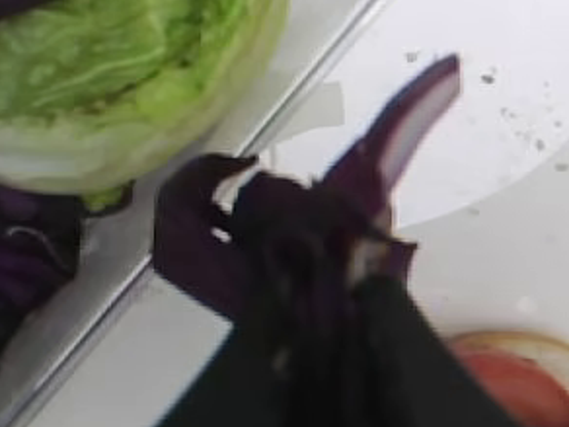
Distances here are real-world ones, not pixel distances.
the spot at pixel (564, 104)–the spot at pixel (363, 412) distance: 15.0 centimetres
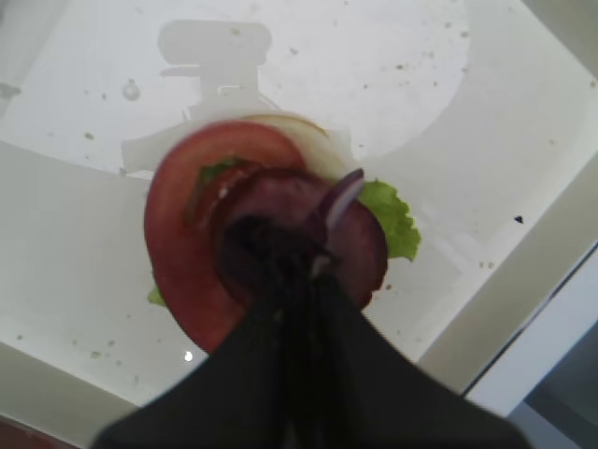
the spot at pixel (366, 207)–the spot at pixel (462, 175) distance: 6.3 centimetres
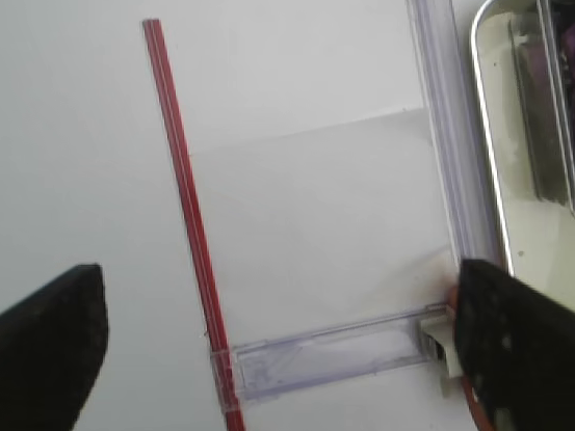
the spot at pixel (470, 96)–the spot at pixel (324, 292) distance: 15.5 centimetres
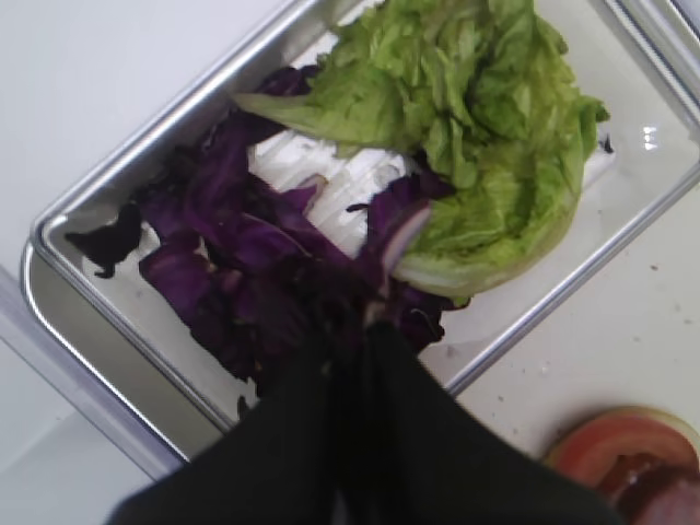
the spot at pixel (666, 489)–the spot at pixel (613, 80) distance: 16.4 centimetres
